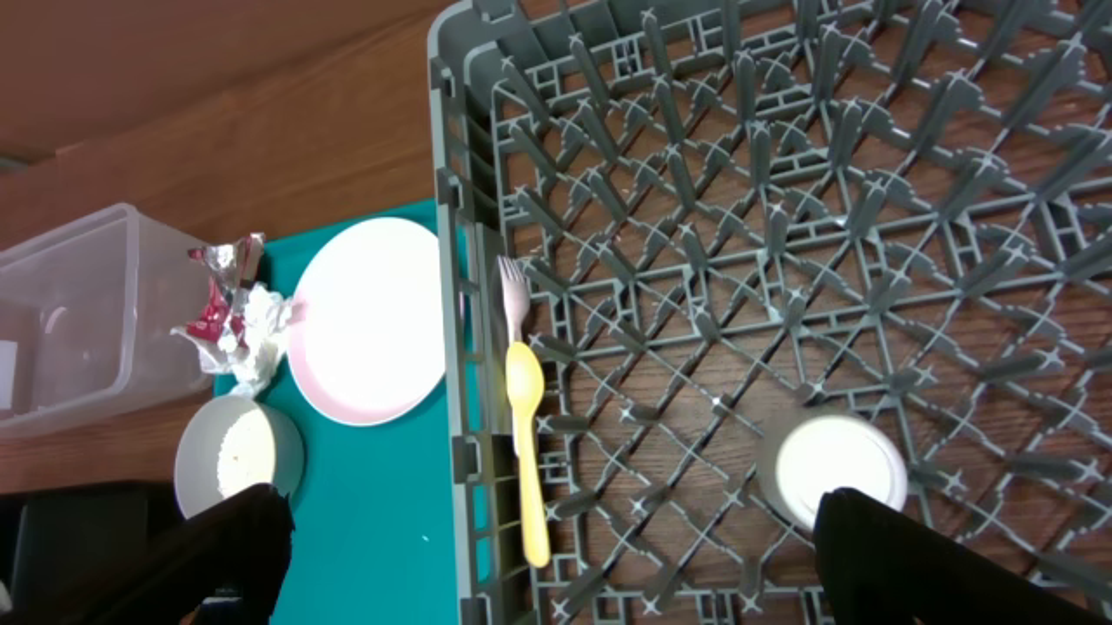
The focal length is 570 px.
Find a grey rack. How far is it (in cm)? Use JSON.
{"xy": [789, 191], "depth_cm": 39.3}
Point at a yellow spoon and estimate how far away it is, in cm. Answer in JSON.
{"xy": [523, 367], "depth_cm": 40.1}
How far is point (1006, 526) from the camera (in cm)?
31.7
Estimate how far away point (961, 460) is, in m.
0.335
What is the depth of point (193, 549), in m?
0.071
